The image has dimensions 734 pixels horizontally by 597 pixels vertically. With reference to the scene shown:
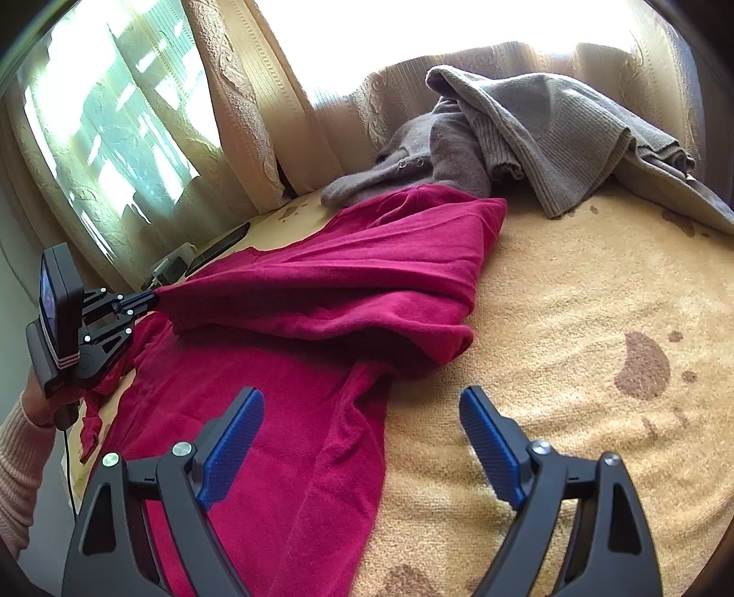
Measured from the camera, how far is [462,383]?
134 millimetres

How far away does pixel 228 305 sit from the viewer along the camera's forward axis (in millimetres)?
225

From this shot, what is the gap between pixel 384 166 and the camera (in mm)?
332

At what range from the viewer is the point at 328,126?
380 millimetres

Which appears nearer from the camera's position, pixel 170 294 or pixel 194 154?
pixel 170 294

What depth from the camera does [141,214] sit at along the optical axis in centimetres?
57.3

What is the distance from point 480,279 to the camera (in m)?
0.176

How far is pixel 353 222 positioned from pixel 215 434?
0.855 ft

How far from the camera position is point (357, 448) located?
0.377 feet

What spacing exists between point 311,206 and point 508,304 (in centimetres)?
35.9

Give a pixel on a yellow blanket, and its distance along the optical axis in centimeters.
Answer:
(574, 321), 12.4 centimeters

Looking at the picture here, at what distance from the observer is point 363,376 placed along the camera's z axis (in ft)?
0.448

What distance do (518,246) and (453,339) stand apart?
112mm

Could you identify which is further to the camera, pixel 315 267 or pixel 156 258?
pixel 156 258

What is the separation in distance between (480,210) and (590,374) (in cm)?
12.7

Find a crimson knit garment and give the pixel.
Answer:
(293, 330)

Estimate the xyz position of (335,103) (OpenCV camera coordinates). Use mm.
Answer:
(-41, -318, 346)

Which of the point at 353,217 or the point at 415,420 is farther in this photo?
the point at 353,217

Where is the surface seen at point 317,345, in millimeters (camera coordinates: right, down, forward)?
(-30, 23, 190)
